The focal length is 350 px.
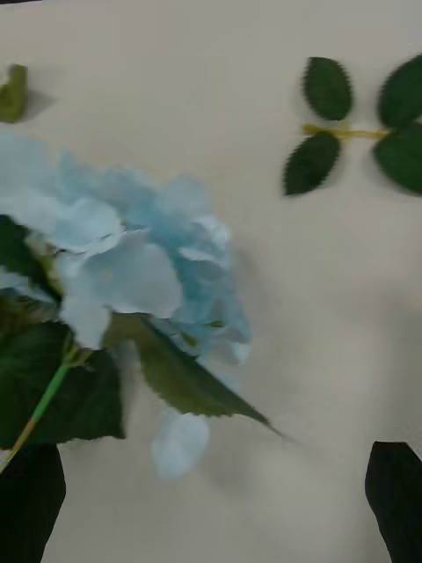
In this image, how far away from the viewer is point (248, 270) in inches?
8.90

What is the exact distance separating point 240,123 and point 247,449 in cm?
21.7

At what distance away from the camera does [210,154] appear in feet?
0.813

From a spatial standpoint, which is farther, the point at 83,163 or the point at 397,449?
the point at 83,163

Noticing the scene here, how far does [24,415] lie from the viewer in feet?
0.681

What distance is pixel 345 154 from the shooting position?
217mm

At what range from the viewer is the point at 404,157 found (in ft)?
0.665

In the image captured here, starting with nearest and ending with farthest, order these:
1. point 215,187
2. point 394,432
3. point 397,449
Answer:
1. point 397,449
2. point 394,432
3. point 215,187

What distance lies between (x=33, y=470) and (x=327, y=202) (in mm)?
202

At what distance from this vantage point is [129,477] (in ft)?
0.753

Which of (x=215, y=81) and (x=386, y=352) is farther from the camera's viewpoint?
(x=215, y=81)

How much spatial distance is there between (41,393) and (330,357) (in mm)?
176

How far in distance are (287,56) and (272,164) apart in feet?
0.266

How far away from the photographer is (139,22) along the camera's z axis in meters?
0.289

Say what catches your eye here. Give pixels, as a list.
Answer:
- blue flower (141, 264)

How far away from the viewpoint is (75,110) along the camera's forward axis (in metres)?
0.295

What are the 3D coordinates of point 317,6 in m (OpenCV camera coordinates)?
(0.078, -0.193, 0.239)

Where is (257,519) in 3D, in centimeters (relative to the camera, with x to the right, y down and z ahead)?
(3.0, 13.9, 20.1)
